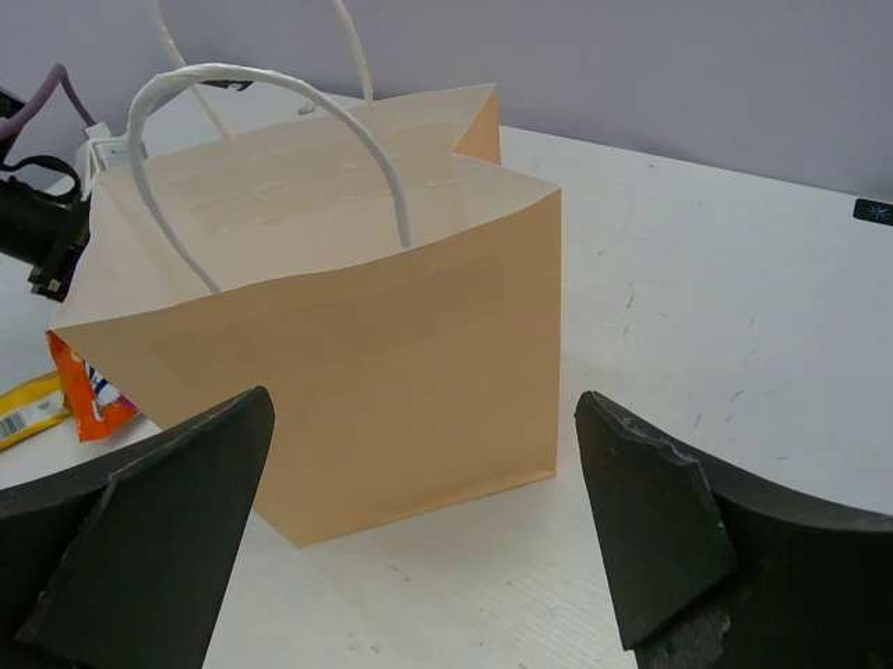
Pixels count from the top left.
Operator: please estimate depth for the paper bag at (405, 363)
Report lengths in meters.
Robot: 0.272 m.
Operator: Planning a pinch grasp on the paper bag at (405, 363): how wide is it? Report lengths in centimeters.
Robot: 20.3 cm.
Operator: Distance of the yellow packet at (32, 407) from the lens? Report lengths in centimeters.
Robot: 51.8 cm.
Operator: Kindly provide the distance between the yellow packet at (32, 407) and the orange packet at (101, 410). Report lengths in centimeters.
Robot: 9.2 cm.
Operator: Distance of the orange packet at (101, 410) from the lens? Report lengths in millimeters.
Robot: 486 mm.
